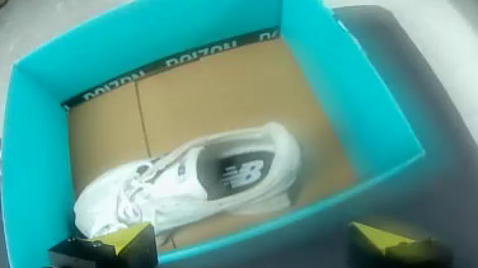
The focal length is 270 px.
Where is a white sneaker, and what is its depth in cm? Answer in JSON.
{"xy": [235, 172], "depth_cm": 29.5}
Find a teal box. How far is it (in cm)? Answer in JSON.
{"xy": [196, 13], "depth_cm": 33.1}
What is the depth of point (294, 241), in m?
0.316
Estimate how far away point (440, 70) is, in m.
1.348
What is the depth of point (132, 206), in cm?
24.9
